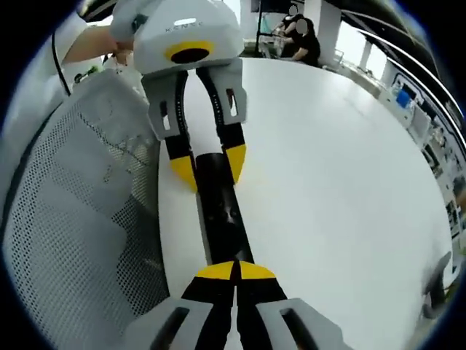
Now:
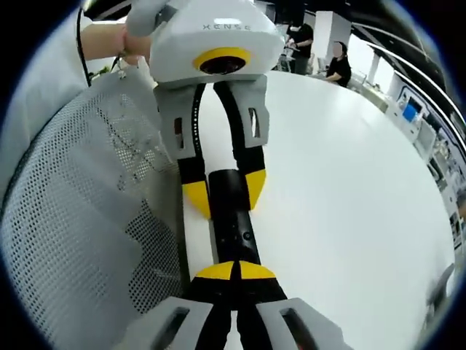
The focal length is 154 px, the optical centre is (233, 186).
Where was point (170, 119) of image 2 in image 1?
[156, 103]
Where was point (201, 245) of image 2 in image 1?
[186, 219]
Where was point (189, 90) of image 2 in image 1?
[171, 77]
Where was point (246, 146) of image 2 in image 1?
[225, 123]
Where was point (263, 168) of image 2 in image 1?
[243, 143]
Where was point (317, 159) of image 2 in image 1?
[301, 137]
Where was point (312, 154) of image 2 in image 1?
[296, 133]
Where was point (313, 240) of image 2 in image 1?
[297, 214]
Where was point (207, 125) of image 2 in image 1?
[194, 111]
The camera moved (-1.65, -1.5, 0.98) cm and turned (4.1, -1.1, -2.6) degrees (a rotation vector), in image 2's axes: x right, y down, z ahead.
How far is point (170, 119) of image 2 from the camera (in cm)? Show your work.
In image 1: (156, 103)
Lens distortion: too large to triangulate
Estimated depth ~ 11.6 cm
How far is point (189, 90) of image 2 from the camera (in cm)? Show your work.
In image 1: (171, 77)
Lens distortion: too large to triangulate
Estimated depth ~ 10.4 cm
